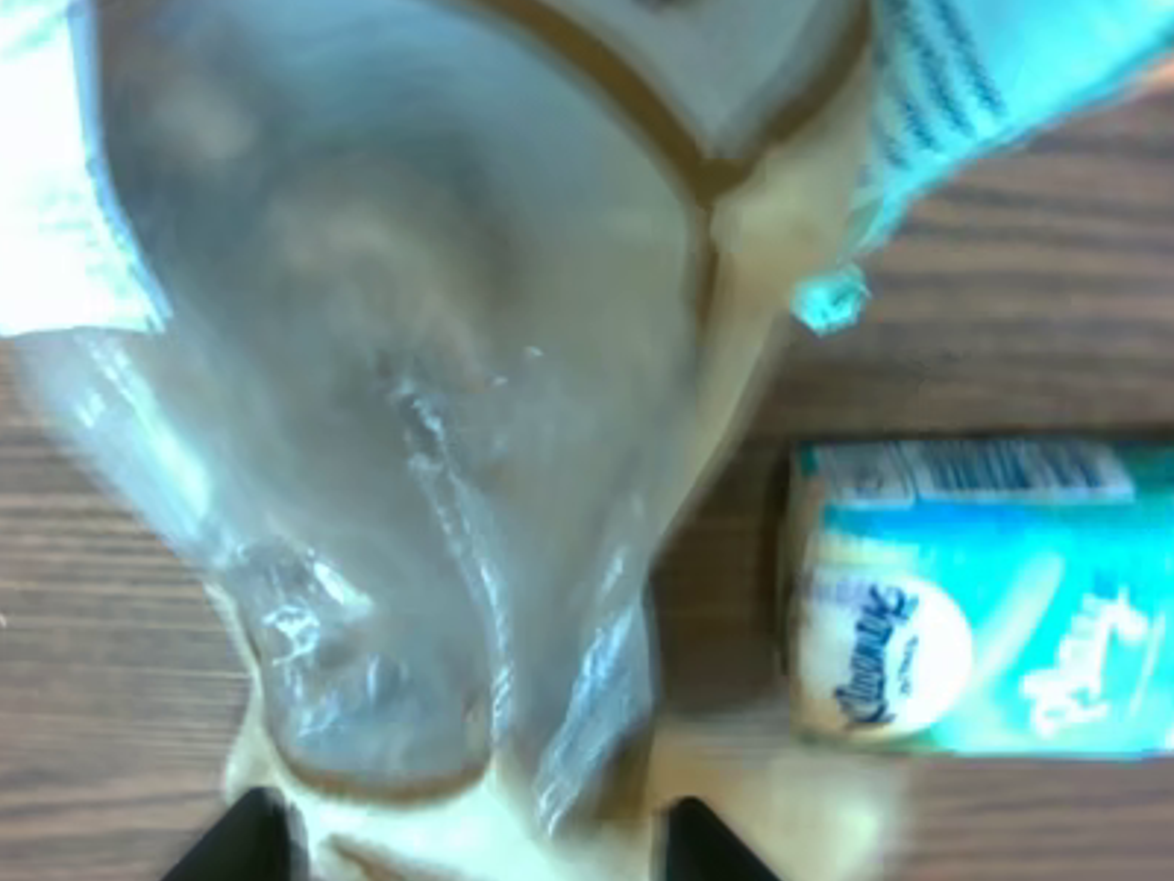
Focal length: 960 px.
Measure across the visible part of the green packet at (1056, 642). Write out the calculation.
Physical span ≈ 5.2 cm
Edge pixels: (1056, 439), (1056, 753)
Span in pixels = 753 - 439 = 314 px
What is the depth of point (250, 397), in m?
0.152
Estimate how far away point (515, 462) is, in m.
0.151
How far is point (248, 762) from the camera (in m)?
0.215
